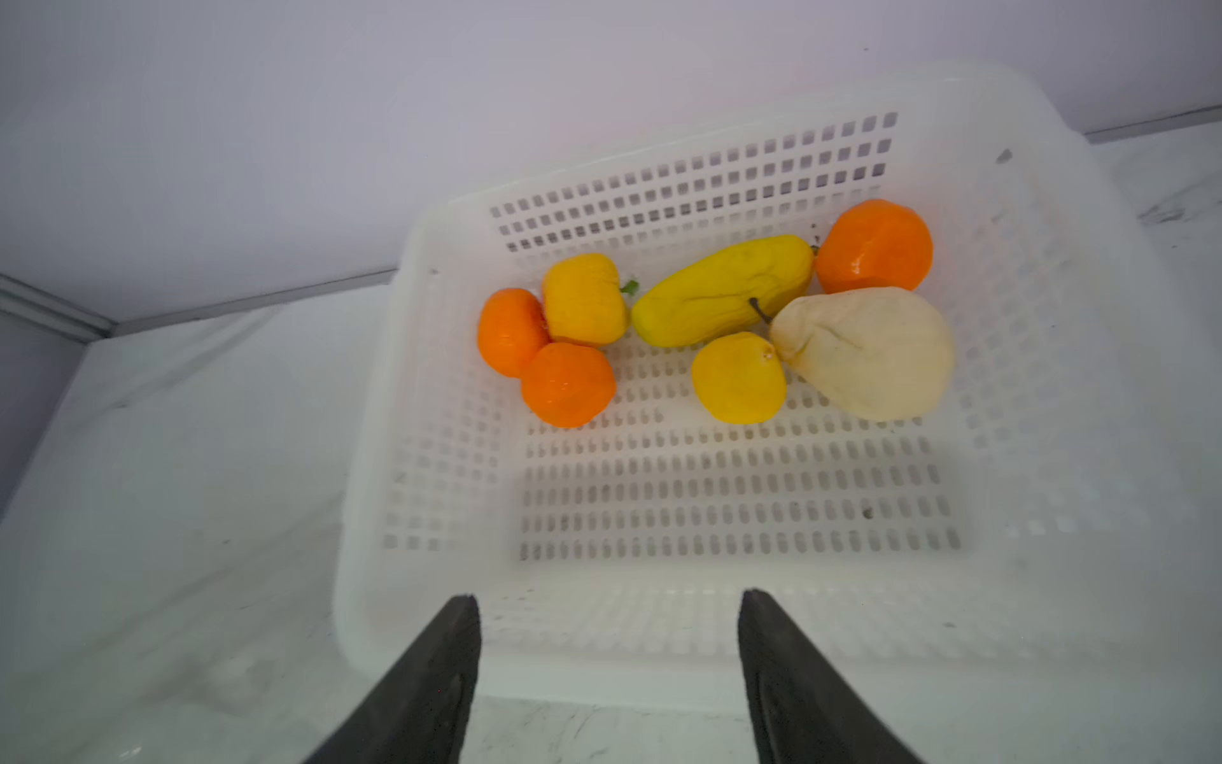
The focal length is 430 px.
Question: After exchanging the two side halves of this picture, would the right half contain the part of the basket at pixel (982, 542)?
Answer: No.

Question: Because of the basket at pixel (982, 542), which side of the frame is the risky lane, left or right?
Answer: Right.

